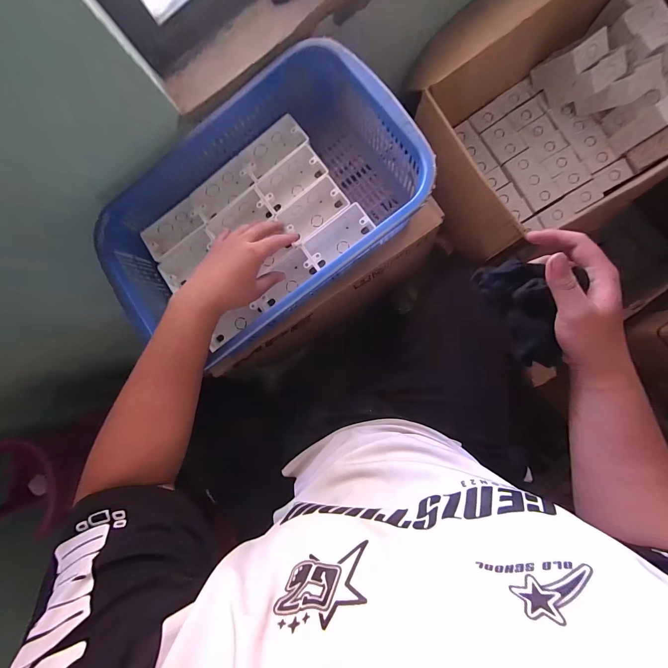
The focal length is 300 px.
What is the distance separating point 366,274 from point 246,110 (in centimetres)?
30.6

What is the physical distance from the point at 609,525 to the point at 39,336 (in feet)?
2.56

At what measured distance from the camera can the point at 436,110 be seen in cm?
47.1

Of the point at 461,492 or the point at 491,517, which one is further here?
the point at 461,492

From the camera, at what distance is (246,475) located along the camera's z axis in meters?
0.60

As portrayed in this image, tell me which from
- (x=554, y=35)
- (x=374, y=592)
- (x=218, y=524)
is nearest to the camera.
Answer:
(x=374, y=592)

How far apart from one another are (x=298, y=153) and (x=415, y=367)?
16.43 inches

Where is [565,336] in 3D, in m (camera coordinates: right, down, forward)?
(0.239, 0.003, 0.310)

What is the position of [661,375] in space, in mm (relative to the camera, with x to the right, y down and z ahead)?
(592, 75, 543)

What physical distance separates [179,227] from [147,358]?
308 mm

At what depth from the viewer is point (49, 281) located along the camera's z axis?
18.59 inches

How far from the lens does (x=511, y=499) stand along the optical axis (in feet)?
0.86

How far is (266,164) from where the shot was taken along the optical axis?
0.53 m

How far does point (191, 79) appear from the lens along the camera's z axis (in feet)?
1.46

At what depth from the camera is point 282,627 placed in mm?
184

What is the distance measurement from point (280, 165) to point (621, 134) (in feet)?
2.15

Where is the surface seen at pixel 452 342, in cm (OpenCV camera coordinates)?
(20.7, 1.5, 52.3)

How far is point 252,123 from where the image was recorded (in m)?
0.47

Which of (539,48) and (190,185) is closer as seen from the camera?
(190,185)

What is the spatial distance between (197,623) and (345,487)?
17.3 cm

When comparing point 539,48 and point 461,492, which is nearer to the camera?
point 461,492

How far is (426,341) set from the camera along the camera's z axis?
0.54 m

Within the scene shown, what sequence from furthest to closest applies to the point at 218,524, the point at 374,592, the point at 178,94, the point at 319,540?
the point at 218,524, the point at 178,94, the point at 319,540, the point at 374,592
